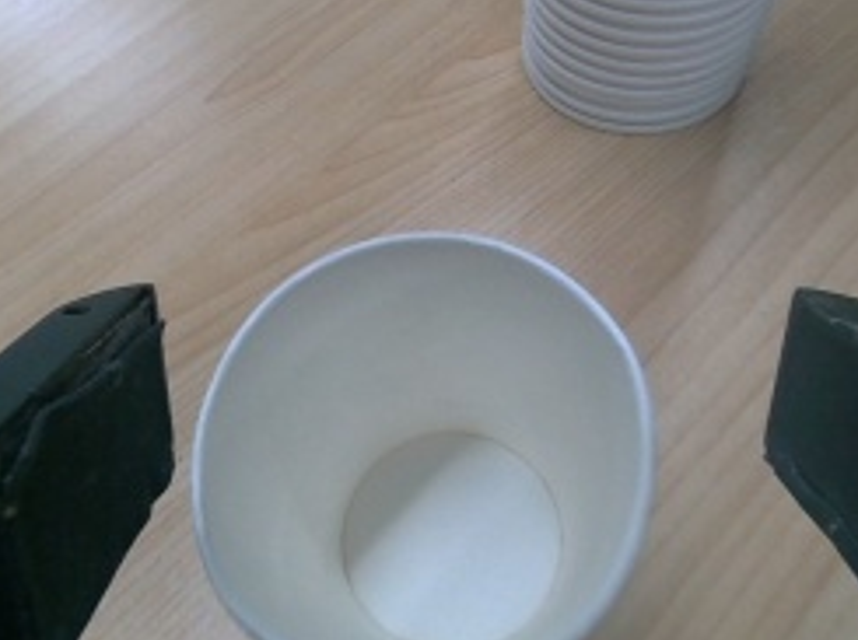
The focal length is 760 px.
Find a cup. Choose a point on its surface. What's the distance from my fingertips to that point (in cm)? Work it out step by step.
Where the fingertips would meet: at (457, 306), depth ≈ 10.8 cm
Cup: at (649, 1), depth ≈ 19.3 cm
Ahead = object depth - fingertip depth = 19.3 - 10.8 = 8.5 cm
Right of the fingertips ≈ 5.3 cm
Down from the fingertips ≈ -8.2 cm
Total distance = √(ahead² + right² + down²) = √(8.5² + 5.3² + (-8.2)²) = 12.9 cm
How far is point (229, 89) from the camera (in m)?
0.263
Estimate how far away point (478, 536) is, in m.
0.187
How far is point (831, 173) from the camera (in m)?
0.223
